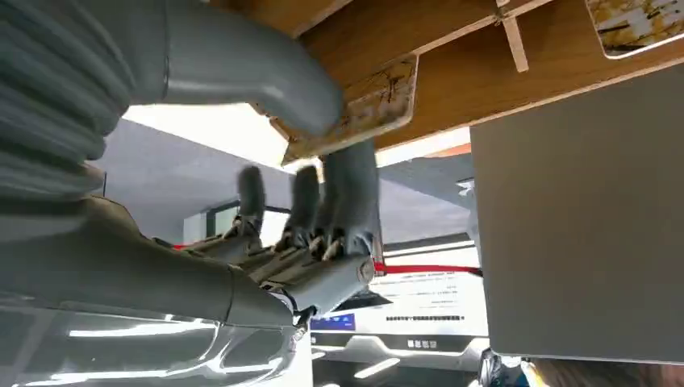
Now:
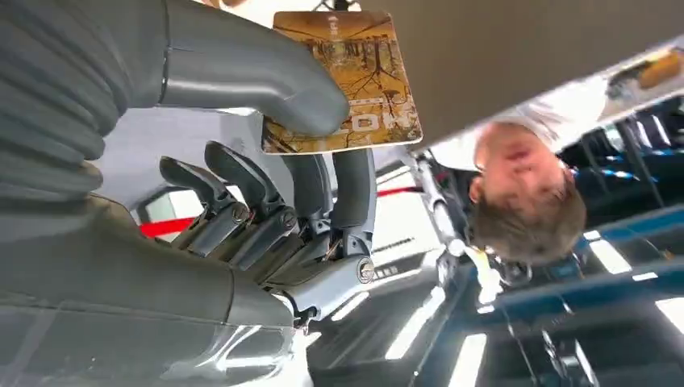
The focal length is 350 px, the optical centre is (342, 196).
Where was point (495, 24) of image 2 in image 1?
[656, 226]
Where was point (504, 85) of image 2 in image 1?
[656, 320]
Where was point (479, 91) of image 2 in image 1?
[612, 311]
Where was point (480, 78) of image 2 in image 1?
[617, 293]
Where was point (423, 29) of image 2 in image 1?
[547, 195]
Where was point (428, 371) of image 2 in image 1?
out of view
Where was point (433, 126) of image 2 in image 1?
[533, 331]
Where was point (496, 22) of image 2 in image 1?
[658, 224]
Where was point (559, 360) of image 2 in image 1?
out of view
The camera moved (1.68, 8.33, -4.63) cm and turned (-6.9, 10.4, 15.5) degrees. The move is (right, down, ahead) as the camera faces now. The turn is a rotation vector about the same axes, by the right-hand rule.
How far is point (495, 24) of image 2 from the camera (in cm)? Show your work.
In image 1: (656, 226)
Lens distortion: small
Without the rotation = (656, 226) rotated by (6.9, -10.4, -15.5) degrees = (551, 116)
Disparity in y = 116 - 24 = 92 px
Pixels from centre = 116 - 196 = -80 px
Depth = (focal length * move down - pixels from centre * move ahead) / disparity = (350 * 8.33 - (-80) * (-4.63)) / 92 = (2915.5 - 370.4) / 92 = 2545.1 / 92 = 27.7 cm
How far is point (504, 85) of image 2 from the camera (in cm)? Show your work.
In image 1: (656, 320)
Lens distortion: small
Without the rotation = (656, 320) rotated by (6.9, -10.4, -15.5) degrees = (565, 195)
Disparity in y = 195 - 85 = 110 px
Pixels from centre = 195 - 196 = -1 px
Depth = (focal length * move down - pixels from centre * move ahead) / disparity = (350 * 8.33 - (-1) * (-4.63)) / 110 = (2915.5 - 4.63) / 110 = 2910.87 / 110 = 26.5 cm
